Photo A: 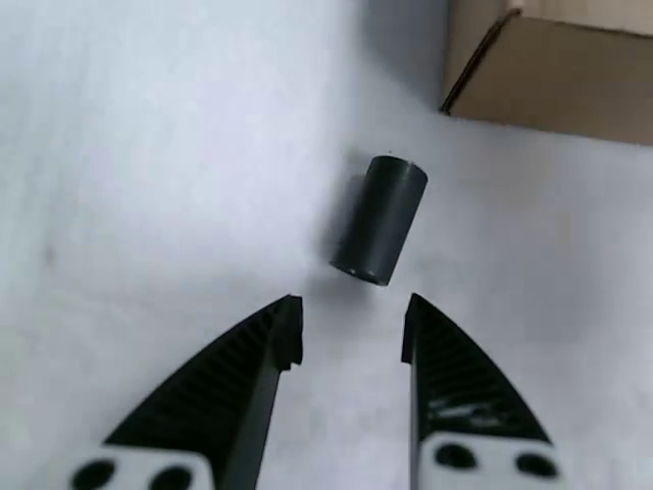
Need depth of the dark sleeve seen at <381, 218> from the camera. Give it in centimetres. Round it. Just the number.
15

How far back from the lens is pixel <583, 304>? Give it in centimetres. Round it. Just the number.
15

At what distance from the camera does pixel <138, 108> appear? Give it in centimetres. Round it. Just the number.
17

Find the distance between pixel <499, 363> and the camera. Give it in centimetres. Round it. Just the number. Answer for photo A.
15

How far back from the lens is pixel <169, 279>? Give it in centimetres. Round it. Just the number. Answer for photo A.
15

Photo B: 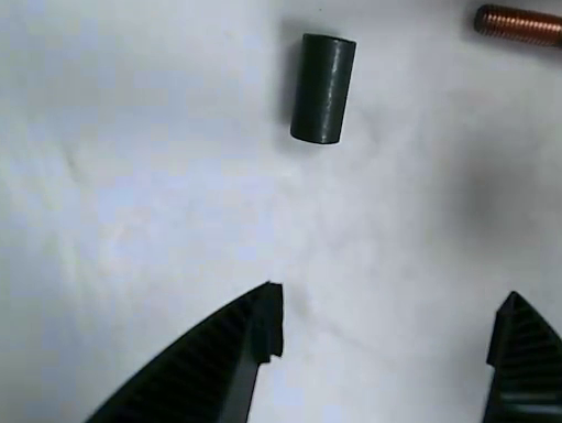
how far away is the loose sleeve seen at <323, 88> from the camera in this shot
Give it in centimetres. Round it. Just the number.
16

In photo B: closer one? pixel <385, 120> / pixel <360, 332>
pixel <385, 120>

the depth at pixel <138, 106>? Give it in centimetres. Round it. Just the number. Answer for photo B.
19

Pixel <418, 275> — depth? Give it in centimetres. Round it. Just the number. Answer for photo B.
21

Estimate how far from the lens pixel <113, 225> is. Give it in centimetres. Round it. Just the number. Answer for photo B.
21

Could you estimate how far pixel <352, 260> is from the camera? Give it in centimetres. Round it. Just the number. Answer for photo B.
21

